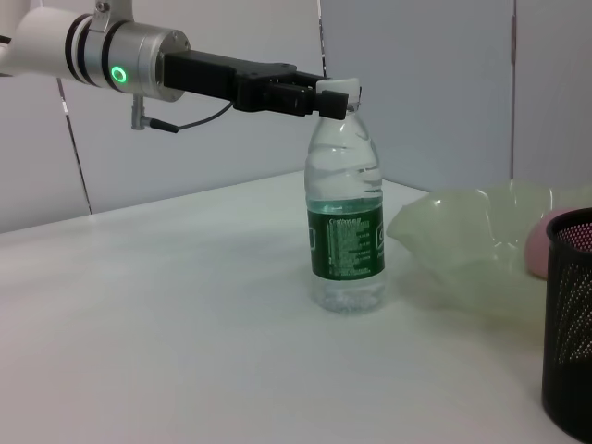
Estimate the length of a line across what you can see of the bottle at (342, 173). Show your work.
True span ≈ 18.0 cm
Opposite edges: (338, 81), (350, 313)
Span in the image = √((350 - 338)² + (313 - 81)²) = 232 px
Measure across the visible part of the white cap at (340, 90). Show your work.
True span ≈ 3.2 cm
Opposite edges: (316, 90), (360, 90)
Span in the image = 360 - 316 = 44 px
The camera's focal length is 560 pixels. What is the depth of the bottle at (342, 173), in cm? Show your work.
Depth = focal length · true span / span in the image = 560 · 18.0 / 232 = 43.4 cm
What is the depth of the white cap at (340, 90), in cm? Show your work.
Depth = focal length · true span / span in the image = 560 · 3.2 / 44 = 40.7 cm
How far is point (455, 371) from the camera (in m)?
0.360
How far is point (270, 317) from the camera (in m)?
0.453
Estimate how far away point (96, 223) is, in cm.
76.0
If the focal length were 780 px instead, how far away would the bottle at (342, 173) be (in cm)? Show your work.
Depth = focal length · true span / span in the image = 780 · 18.0 / 232 = 60.5 cm
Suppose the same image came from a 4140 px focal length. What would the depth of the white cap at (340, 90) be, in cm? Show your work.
Depth = focal length · true span / span in the image = 4140 · 3.2 / 44 = 301.1 cm
